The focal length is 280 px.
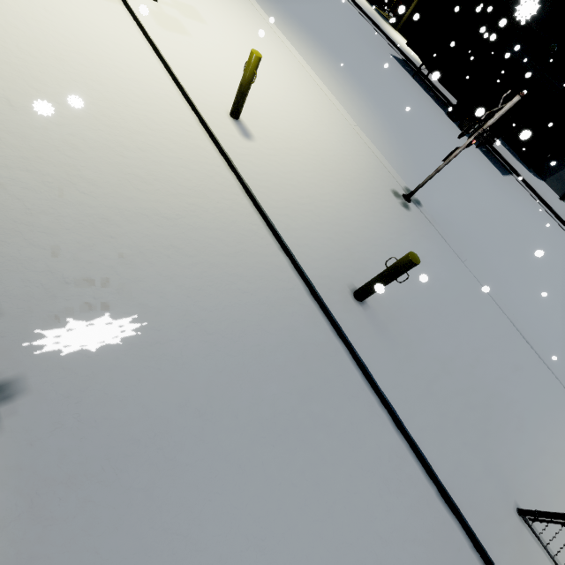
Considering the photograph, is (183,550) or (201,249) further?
(201,249)

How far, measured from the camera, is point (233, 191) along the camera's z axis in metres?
4.77

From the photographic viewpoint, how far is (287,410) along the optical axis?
3.31 m

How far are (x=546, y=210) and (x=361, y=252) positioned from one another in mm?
18799

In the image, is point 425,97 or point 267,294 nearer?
point 267,294

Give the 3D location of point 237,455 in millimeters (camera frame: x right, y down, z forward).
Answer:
(-449, 1746, 2844)

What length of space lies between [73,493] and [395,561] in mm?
3266

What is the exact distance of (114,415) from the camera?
100 inches

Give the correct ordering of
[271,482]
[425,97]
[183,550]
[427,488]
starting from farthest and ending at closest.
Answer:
[425,97] → [427,488] → [271,482] → [183,550]

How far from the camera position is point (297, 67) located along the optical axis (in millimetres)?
8680

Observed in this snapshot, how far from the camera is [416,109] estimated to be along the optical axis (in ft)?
47.2

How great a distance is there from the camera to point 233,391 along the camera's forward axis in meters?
3.13

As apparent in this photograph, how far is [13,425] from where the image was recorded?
2217mm

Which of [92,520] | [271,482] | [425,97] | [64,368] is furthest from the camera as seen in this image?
[425,97]

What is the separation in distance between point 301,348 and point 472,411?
3.18 meters

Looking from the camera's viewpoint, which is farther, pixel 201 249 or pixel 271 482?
pixel 201 249

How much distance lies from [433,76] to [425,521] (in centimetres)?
573

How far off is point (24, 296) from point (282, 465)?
3.06 meters

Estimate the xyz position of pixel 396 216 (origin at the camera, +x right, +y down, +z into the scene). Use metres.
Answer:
(2.76, -1.59, 6.81)

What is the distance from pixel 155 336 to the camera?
9.95 feet

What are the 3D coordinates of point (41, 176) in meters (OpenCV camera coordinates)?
(-2.85, -1.25, 3.33)

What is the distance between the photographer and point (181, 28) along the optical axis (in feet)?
21.2

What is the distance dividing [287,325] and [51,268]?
273 cm
